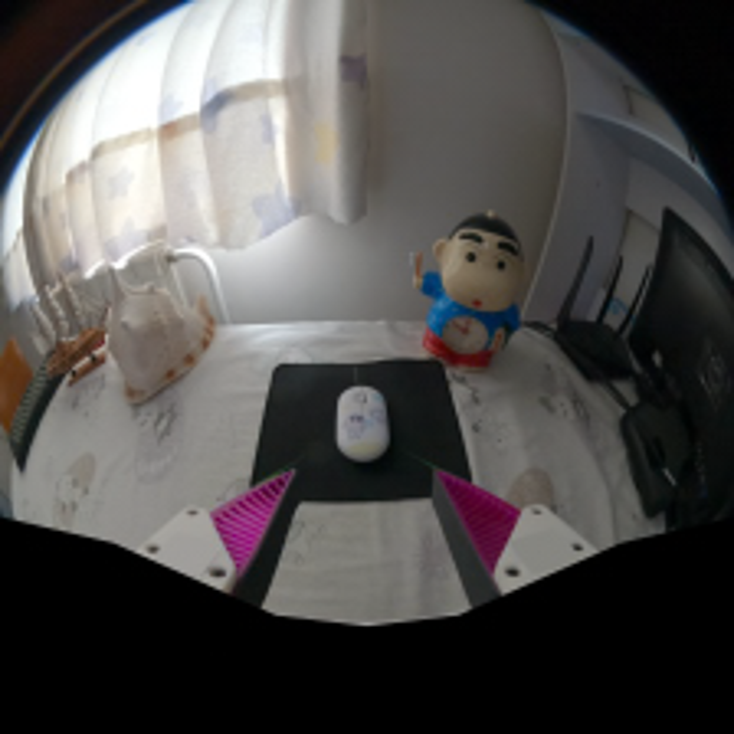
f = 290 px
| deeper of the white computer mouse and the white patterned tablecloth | white patterned tablecloth |
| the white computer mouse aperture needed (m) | 0.056 |
